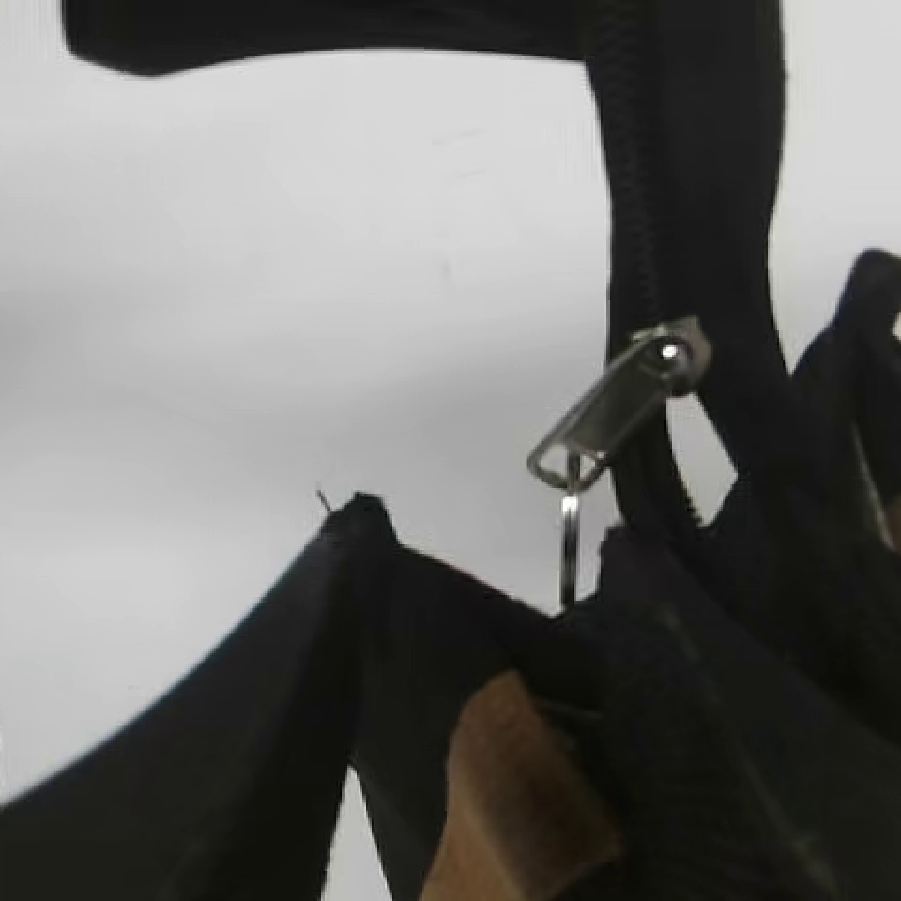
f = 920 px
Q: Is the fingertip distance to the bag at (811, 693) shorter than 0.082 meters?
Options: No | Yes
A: Yes
